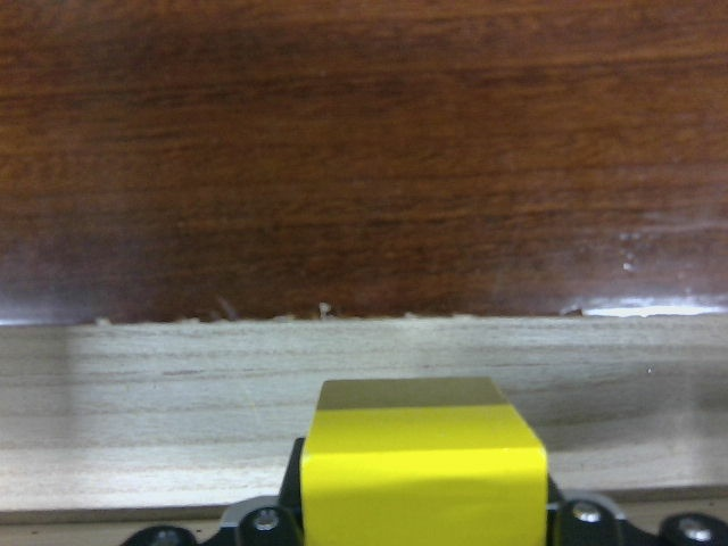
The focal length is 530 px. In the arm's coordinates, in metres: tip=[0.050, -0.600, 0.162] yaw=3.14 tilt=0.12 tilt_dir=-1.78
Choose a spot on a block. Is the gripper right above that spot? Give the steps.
Block: at (421, 466)
Spot straight below the gripper: (408, 464)
Error right in the picture ~ -0.001 m
Error up in the picture ~ 0.016 m
Picture right, in the arm's axes = (cos(yaw), sin(yaw)) = (cos(3.14), sin(3.14)) = (-1.000, 0.002)
Picture up, in the arm's axes = (-sin(yaw), cos(yaw)) = (-0.002, -1.000)
Move = error right * picture right + error up * picture up = -0.001 * (-1.000, 0.002) + 0.016 * (-0.002, -1.000) = (0.001, -0.016) m
Target = tip + move = (0.050, -0.600) + (0.001, -0.016) = (0.051, -0.616) m
Distance to move = sqrt(0.001**2 + (-0.016)**2) = 0.016 m
Lined up (within 0.02 m)? 0.016 < 0.02, so yes
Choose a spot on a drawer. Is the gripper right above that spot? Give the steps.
Drawer: at (172, 410)
Spot straight below the gripper: (408, 464)
Error right in the picture ~ -0.087 m
Error up in the picture ~ 0.008 m
Picture right, in the arm's axes = (cos(yaw), sin(yaw)) = (cos(3.14), sin(3.14)) = (-1.000, 0.002)
Picture up, in the arm's axes = (-sin(yaw), cos(yaw)) = (-0.002, -1.000)
Move = error right * picture right + error up * picture up = -0.087 * (-1.000, 0.002) + 0.008 * (-0.002, -1.000) = (0.087, -0.008) m
Target = tip + move = (0.050, -0.600) + (0.087, -0.008) = (0.137, -0.608) m
Distance to move = sqrt(0.087**2 + (-0.008)**2) = 0.087 m
Lined up (within 0.02 m)? 0.087 >= 0.02, so no
